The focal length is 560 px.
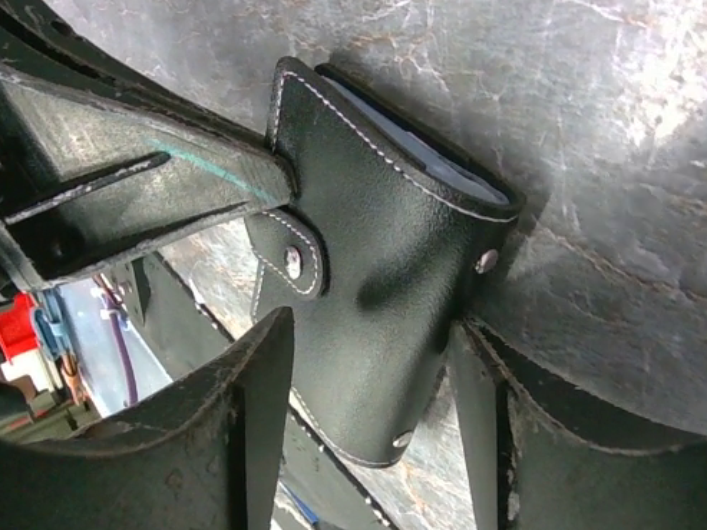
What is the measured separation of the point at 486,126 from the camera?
121mm

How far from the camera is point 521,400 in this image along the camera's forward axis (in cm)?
8.5

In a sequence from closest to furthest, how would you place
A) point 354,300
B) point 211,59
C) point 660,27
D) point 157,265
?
point 660,27
point 354,300
point 211,59
point 157,265

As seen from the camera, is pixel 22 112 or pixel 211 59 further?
pixel 211 59

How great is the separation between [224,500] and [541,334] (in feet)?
0.27

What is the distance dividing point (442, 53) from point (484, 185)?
3.1cm

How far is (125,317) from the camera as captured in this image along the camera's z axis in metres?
0.48

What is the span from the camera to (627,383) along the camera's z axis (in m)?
0.12

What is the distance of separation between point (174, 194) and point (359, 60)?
66mm

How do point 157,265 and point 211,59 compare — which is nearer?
point 211,59

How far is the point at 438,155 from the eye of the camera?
0.419 ft

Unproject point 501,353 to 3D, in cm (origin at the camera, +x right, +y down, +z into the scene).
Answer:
(2.9, 1.7, 10.7)

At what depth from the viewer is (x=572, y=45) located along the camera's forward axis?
0.10 m

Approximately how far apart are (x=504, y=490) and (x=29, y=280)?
147mm

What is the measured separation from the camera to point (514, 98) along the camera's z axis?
0.369 feet

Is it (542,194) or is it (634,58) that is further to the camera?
(542,194)

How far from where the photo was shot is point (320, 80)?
5.57 inches

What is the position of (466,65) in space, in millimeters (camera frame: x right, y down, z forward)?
(24, -43, 119)

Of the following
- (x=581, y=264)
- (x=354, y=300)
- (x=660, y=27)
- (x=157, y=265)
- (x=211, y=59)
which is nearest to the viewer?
(x=660, y=27)

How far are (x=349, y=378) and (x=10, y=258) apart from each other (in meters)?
0.10

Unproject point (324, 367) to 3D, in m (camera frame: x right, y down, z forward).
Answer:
(-0.009, 0.032, 0.174)

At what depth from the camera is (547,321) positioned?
0.418ft

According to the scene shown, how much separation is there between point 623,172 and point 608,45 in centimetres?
2.3
